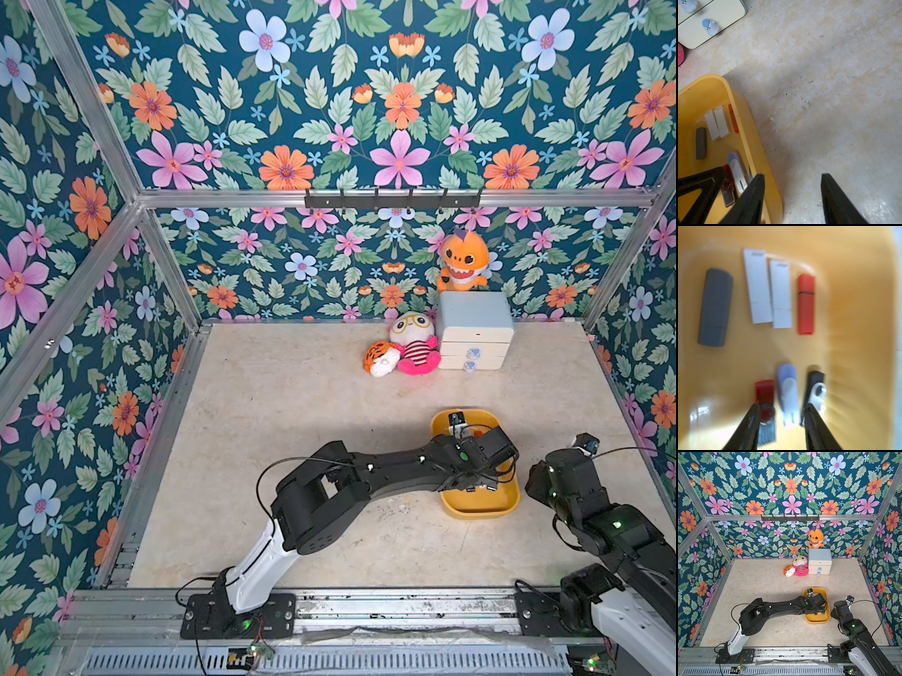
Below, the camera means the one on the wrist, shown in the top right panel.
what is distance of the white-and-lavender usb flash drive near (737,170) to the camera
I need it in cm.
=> Looks like 19.6 cm.
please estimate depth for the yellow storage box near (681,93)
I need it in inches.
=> The camera is 8.1 in from the yellow storage box near (681,93).
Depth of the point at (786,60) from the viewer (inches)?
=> Roughly 9.4 in from the viewpoint.
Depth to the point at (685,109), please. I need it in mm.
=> 228 mm.
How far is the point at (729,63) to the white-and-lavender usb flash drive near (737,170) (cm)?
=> I'd say 20.9 cm.
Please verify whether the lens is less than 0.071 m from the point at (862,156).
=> No
